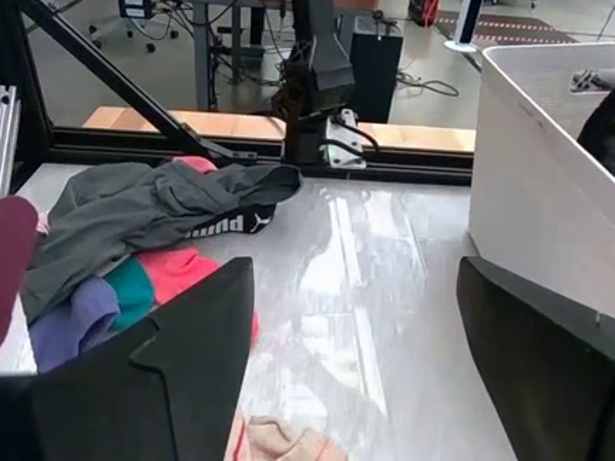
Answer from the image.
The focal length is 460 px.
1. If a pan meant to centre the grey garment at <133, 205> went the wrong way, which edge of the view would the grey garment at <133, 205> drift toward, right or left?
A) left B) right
A) left
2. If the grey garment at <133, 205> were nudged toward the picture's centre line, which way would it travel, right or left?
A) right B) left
A) right
